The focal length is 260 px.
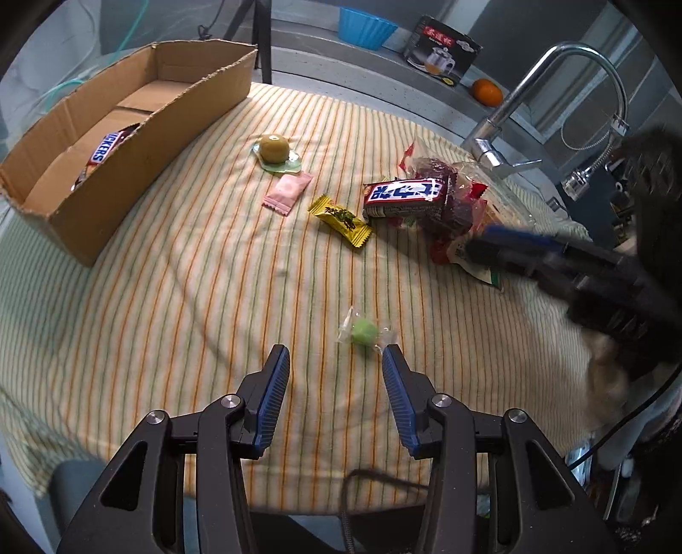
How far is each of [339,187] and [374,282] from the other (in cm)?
8.8

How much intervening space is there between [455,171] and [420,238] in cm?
7.2

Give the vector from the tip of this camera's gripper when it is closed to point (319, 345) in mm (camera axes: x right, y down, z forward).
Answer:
(-10, 3, 24)

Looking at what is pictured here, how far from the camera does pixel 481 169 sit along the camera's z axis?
0.247 meters

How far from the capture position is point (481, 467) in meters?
0.149

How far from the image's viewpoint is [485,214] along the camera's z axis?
21.6 cm

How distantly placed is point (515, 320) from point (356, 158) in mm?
229

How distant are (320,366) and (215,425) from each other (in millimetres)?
90

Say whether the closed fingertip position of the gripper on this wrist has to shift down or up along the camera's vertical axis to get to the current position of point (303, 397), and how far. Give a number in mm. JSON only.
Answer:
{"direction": "down", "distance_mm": 31}

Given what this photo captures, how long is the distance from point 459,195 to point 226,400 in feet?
0.723

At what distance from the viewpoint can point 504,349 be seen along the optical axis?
0.201 m

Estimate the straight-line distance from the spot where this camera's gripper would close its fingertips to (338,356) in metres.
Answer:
0.027

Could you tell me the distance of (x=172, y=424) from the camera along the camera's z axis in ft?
0.214

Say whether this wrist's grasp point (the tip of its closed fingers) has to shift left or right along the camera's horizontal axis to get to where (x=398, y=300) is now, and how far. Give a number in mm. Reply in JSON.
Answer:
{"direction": "right", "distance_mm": 45}

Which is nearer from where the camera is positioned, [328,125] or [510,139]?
[328,125]

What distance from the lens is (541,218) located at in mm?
339

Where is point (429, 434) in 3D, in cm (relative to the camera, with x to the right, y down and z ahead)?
(2.8, 4.5, 6.5)

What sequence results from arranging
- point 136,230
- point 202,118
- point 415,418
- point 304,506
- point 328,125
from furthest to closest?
point 328,125
point 202,118
point 136,230
point 304,506
point 415,418

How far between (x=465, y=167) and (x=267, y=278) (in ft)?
0.745

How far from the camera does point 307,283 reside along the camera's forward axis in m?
0.168

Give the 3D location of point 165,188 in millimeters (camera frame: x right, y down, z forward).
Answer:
(-132, -73, 162)

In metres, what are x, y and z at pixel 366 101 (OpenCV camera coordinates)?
(0.053, -0.319, 0.378)

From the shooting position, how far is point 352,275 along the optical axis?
0.182 m

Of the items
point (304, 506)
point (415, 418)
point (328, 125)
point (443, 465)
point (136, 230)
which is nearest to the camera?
point (443, 465)

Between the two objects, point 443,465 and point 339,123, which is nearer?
point 443,465

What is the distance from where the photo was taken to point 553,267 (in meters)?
0.089

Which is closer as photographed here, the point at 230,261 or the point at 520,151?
the point at 230,261
